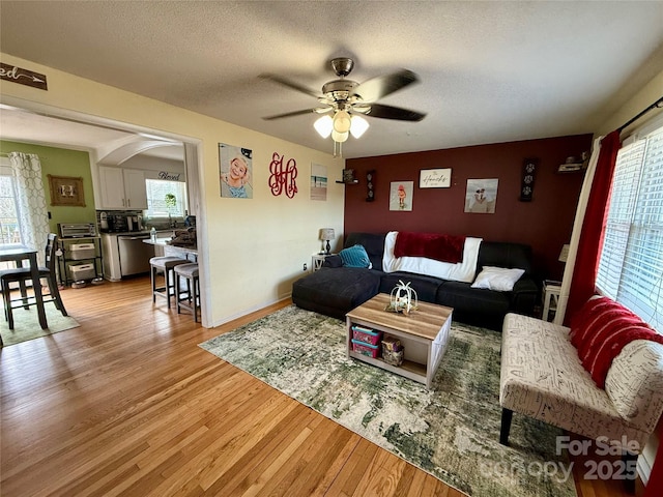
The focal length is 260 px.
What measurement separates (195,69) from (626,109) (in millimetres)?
3432

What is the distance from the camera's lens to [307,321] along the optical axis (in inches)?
126

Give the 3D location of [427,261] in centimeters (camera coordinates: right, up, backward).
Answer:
(143, -19, -392)

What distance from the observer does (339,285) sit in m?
3.33

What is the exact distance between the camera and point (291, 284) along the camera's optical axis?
13.8 ft

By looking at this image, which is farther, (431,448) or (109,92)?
(109,92)

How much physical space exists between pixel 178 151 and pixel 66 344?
3.44m

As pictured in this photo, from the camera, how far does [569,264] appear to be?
2.53 metres

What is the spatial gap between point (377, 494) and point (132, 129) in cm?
320

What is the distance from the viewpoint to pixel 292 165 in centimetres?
392

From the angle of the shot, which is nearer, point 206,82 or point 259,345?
point 206,82

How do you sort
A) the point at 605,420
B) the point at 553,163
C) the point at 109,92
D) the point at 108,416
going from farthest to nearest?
1. the point at 553,163
2. the point at 109,92
3. the point at 108,416
4. the point at 605,420

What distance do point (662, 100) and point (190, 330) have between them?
4.23 metres

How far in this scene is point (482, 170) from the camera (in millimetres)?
3799

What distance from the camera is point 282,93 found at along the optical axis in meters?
2.16

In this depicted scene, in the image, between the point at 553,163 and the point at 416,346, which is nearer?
the point at 416,346

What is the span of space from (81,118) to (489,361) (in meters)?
4.00

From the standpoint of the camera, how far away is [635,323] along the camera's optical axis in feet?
5.04

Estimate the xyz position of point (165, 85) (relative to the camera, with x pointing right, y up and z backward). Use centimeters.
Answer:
(-131, 129, -207)

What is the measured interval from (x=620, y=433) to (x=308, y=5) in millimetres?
2546

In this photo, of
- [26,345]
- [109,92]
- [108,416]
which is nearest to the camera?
[108,416]

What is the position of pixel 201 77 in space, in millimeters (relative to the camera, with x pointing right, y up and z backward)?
(-954, 1258, -1927)

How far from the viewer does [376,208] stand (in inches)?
189
